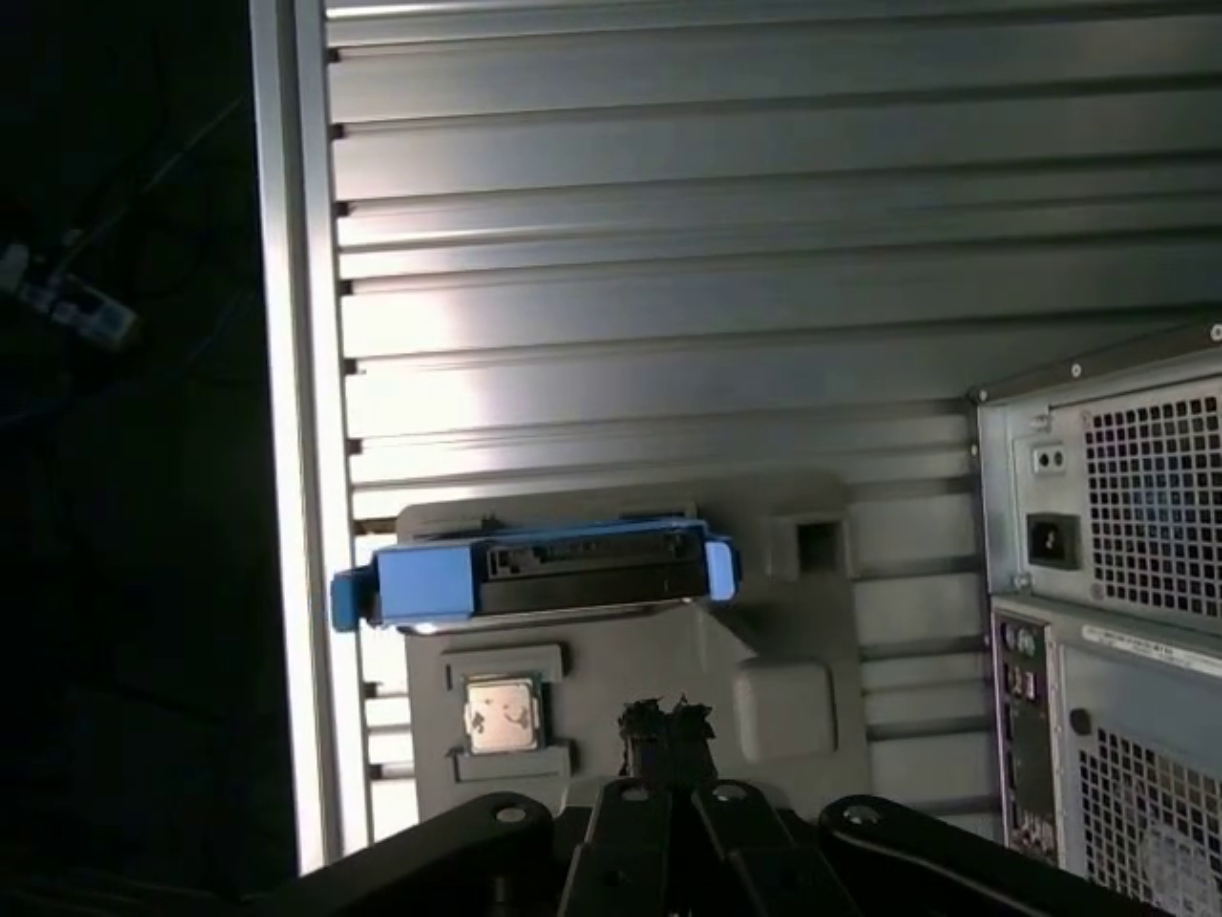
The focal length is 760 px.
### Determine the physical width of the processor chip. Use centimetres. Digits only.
3.4

